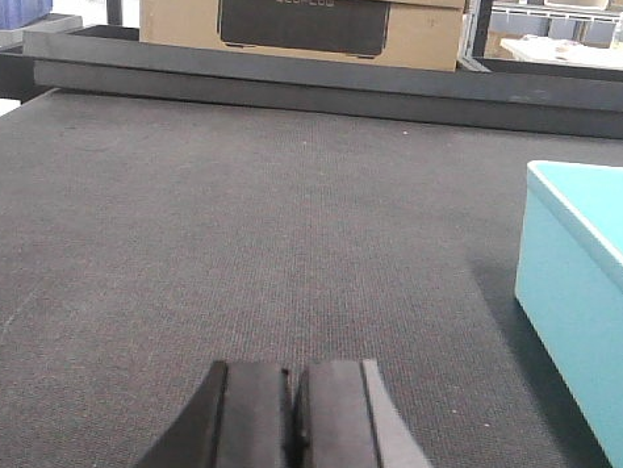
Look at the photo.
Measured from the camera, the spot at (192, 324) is 41 cm away.
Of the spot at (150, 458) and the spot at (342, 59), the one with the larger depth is the spot at (342, 59).
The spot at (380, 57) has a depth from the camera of 94 cm.
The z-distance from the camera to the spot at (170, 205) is 58 cm.
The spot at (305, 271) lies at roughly 49 cm from the camera.
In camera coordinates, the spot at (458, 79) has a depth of 92 cm.
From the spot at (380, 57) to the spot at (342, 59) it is 5 cm.
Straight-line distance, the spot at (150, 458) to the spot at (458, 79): 90 cm.
